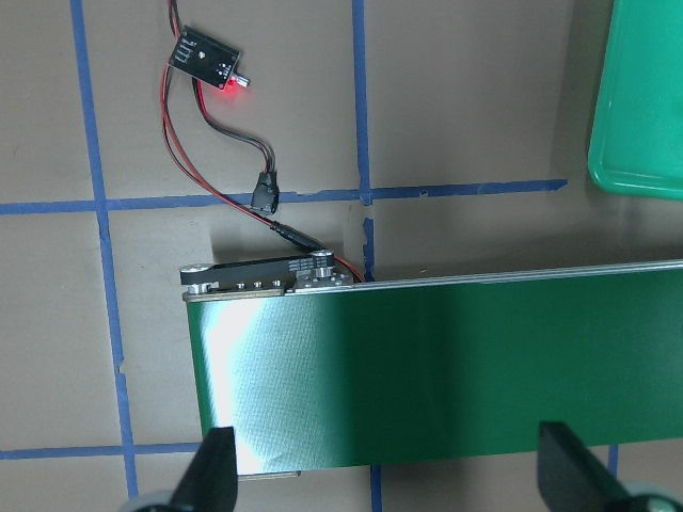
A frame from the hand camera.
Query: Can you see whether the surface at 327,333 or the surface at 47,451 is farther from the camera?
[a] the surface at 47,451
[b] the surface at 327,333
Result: [a]
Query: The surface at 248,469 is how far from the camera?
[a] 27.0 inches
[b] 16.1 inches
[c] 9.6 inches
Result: [b]
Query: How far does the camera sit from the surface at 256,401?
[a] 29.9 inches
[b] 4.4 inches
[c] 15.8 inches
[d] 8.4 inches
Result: [c]
